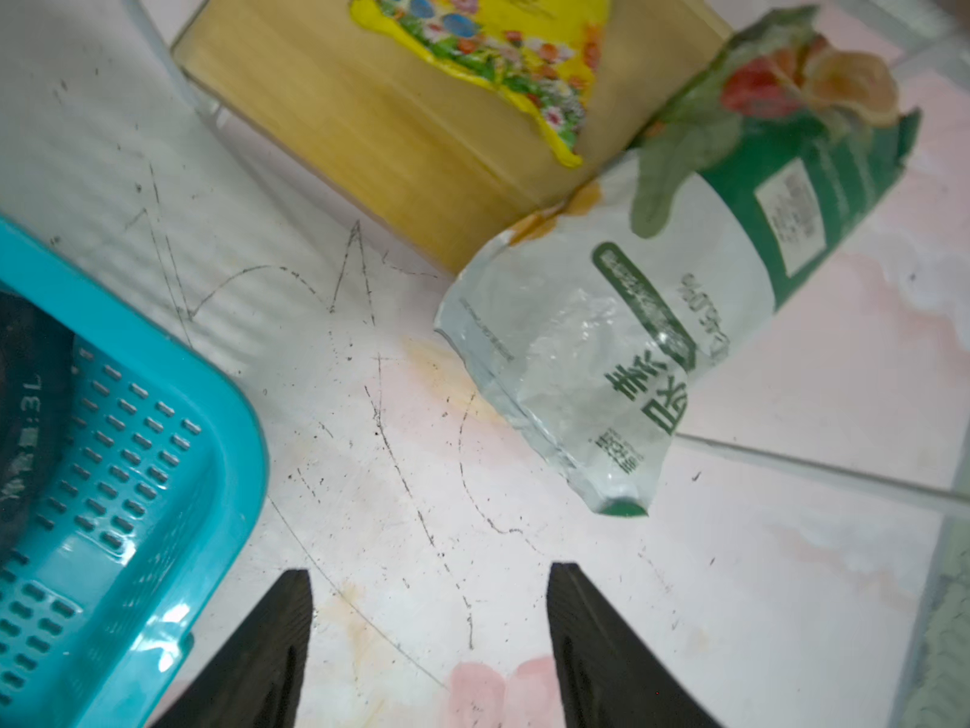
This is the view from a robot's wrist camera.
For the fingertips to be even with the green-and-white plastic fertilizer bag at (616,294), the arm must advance 101 millimetres.
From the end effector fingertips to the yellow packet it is 192 millimetres.
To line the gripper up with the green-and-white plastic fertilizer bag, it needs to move 78 millimetres to the right.
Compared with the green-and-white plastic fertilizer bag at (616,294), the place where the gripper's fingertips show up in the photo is lower.
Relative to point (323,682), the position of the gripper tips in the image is higher.
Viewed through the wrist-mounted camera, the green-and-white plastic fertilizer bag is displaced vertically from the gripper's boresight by 34 millimetres up.
